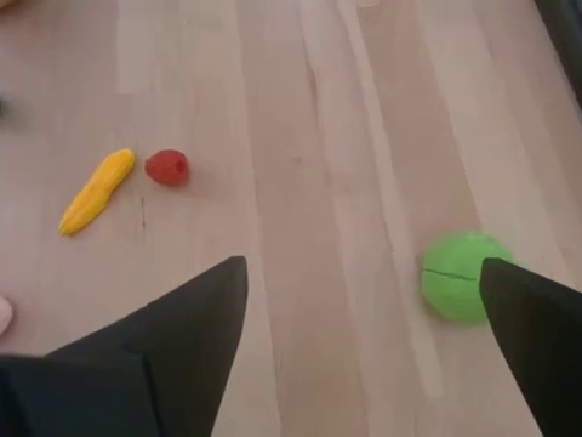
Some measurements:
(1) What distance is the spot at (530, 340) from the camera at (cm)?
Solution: 8.1 centimeters from the camera.
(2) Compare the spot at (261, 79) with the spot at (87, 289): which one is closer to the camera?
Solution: It's the spot at (87, 289).
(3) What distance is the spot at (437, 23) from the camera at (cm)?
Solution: That's 29.9 centimeters.
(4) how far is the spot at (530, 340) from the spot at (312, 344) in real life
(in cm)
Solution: Around 15.7 centimeters, point to point.
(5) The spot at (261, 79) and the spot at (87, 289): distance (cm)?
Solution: Around 18.2 centimeters, point to point.
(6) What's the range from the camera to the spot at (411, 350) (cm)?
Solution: About 22.1 centimeters from the camera.
